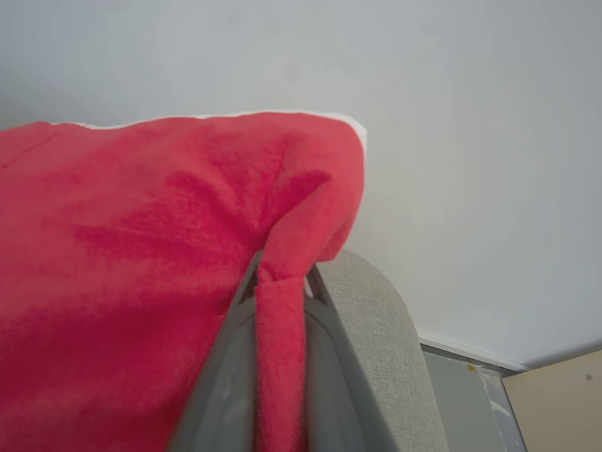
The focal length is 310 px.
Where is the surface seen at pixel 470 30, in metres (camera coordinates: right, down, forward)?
(0.131, -0.150, 0.244)

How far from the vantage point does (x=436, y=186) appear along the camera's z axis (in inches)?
13.57

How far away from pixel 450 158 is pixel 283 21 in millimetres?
204

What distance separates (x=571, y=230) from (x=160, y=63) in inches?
19.59

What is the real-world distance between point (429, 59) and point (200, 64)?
0.188 m

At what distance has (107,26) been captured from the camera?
9.41 inches

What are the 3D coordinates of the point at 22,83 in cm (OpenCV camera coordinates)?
(-24.7, -12.7, 26.4)

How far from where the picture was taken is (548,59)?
255 millimetres

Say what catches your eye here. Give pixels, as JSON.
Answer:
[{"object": "garment", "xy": [80, 264]}]

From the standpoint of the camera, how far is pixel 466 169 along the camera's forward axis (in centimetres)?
32.9

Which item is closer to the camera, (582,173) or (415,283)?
(582,173)

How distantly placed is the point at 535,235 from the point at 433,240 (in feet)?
0.424

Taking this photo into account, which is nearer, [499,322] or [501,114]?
[501,114]

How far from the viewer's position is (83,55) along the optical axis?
252 millimetres

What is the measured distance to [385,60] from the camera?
0.852 ft

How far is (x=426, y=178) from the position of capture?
13.31 inches

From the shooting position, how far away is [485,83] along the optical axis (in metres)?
0.270

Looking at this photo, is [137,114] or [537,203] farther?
[537,203]
